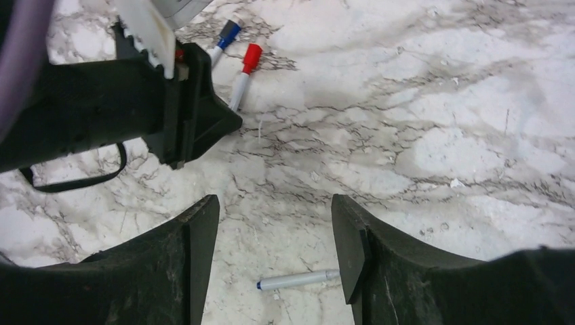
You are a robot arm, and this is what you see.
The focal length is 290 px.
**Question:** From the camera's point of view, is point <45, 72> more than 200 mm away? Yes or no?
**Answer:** no

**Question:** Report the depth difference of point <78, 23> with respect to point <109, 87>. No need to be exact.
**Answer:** approx. 284 mm

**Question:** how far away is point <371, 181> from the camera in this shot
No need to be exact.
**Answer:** approx. 270 mm

